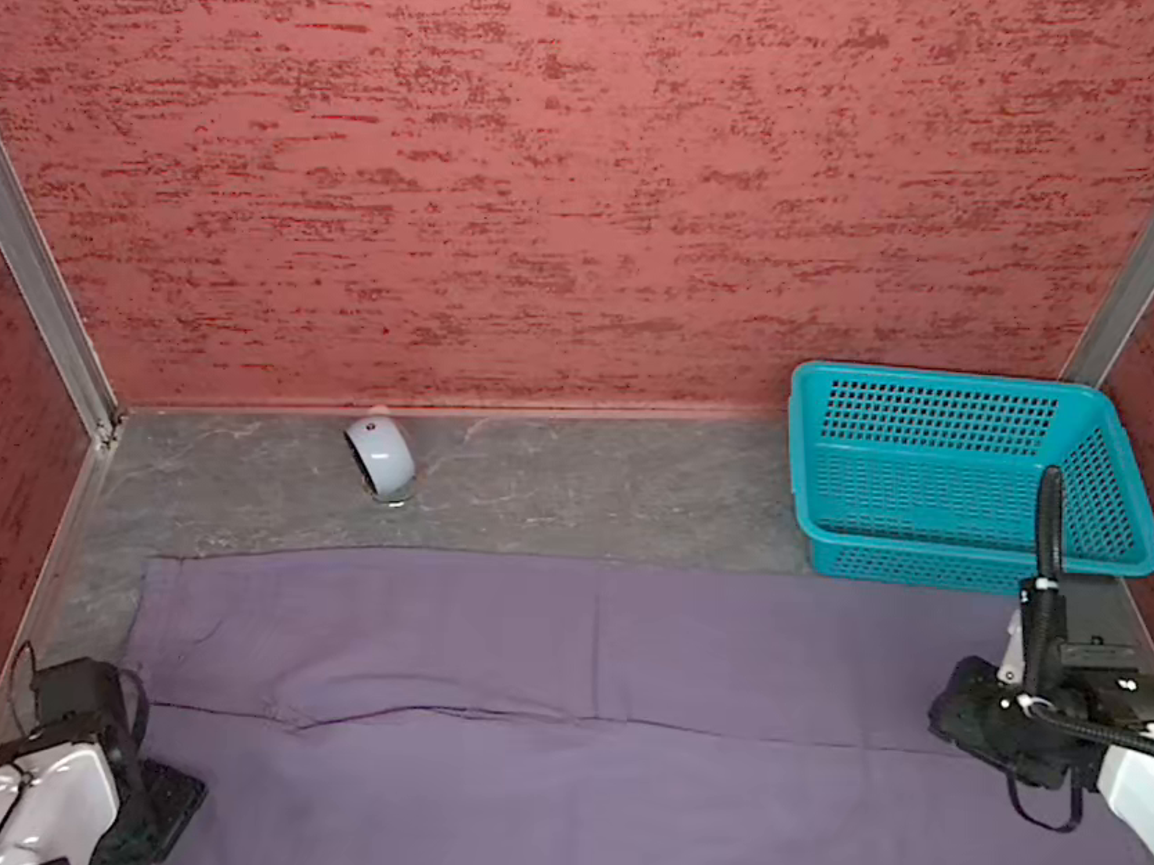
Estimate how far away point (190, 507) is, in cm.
114.3
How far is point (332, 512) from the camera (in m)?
1.144
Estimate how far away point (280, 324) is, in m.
1.172
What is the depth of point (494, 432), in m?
1.229
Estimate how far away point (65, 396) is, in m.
1.212
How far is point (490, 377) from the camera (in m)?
1.232
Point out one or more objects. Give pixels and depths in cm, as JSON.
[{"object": "white egg-shaped timer", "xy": [378, 444], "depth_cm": 108.9}]
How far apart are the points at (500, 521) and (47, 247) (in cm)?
57.6
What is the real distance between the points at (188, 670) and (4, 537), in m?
0.274
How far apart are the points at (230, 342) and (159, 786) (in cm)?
56.8
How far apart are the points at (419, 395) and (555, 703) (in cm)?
46.9
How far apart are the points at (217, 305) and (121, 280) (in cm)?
10.5
